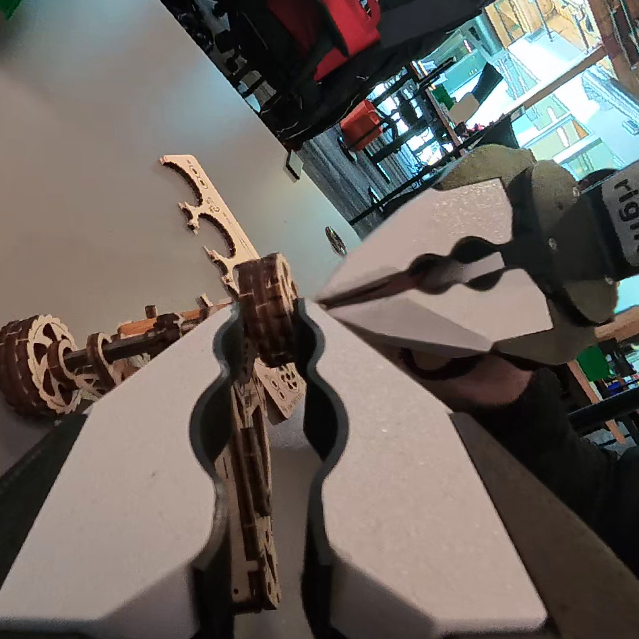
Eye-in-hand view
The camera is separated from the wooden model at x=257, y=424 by 175 millimetres.
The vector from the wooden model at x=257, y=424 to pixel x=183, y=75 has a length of 348 millimetres.
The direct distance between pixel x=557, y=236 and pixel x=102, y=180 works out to 209 millimetres.
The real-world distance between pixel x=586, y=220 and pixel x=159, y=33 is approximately 352 millimetres.
